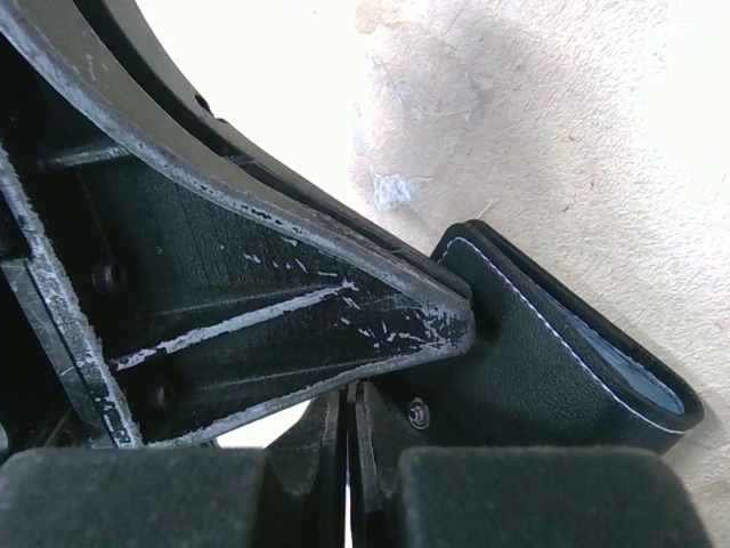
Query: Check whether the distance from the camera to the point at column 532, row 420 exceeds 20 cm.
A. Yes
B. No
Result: B
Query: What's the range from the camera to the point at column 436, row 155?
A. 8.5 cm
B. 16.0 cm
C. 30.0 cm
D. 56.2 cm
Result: B
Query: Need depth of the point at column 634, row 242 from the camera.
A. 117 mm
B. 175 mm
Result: A
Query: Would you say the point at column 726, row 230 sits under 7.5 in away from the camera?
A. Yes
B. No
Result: A
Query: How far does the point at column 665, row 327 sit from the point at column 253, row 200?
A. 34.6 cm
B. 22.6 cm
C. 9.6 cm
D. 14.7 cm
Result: C
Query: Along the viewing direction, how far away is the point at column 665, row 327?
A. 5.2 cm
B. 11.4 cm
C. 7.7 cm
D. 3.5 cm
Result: B
